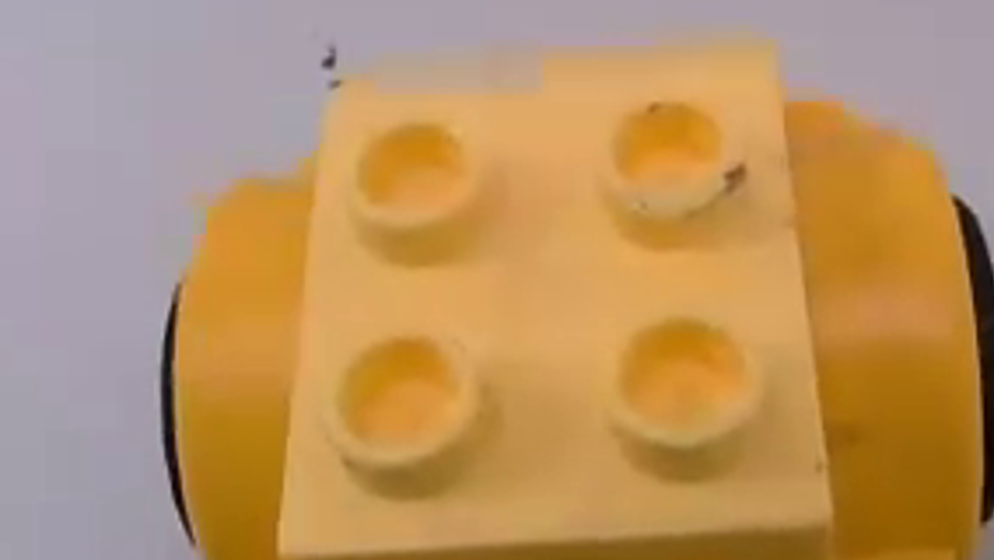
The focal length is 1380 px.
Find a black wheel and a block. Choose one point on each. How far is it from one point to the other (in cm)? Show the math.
Black wheel: at (992, 379), depth ≈ 9.7 cm
Block: at (554, 425), depth ≈ 7.9 cm
Difference in the image plane ≈ 3.0 cm
Depth difference = 9.7 - 7.9 = 1.8 cm
Straight-line distance = sqrt(difference in the image plane^2 + depth difference^2) = sqrt(3.0^2 + 1.8^2) = 3.5 cm
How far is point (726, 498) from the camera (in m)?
0.076
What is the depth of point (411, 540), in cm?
7.7
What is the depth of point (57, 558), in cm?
12.2
